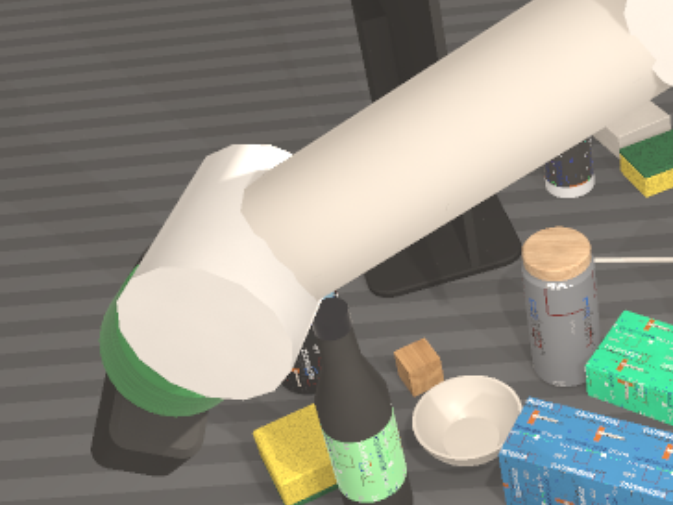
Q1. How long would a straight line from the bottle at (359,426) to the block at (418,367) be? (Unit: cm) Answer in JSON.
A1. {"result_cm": 18.8}

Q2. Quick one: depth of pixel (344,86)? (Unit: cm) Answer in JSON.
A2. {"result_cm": 161.6}

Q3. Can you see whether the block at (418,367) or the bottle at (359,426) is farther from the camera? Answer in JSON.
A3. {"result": "block"}

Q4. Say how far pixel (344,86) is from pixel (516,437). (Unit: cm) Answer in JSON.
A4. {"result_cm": 72.8}

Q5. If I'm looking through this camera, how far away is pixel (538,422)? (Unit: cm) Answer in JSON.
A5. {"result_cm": 101.4}

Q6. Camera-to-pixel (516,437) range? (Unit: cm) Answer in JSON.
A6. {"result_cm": 100.7}

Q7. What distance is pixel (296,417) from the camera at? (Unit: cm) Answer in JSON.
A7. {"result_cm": 112.1}

